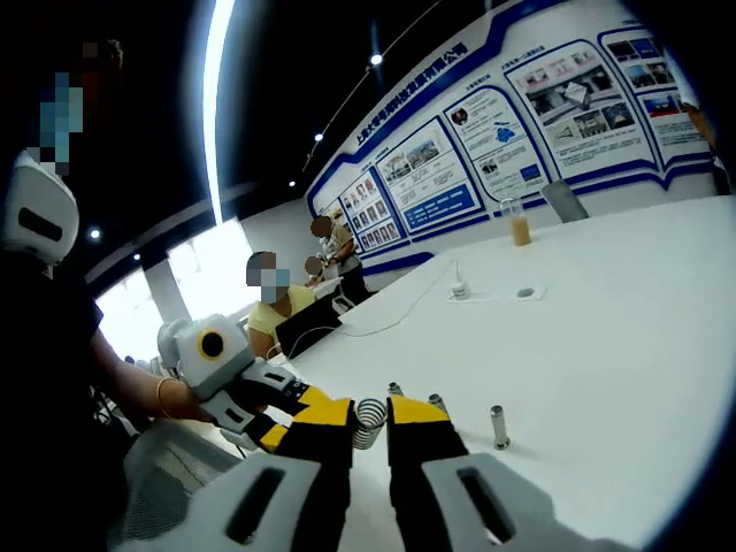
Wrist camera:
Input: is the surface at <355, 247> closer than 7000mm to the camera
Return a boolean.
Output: true
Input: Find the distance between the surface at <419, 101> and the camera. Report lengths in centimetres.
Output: 194.2cm
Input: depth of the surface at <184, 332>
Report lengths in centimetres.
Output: 16.2cm
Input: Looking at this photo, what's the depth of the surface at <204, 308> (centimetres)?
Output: 386.3cm
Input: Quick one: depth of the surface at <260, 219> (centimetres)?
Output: 453.4cm
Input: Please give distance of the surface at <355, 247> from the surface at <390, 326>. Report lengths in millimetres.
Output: 3752mm
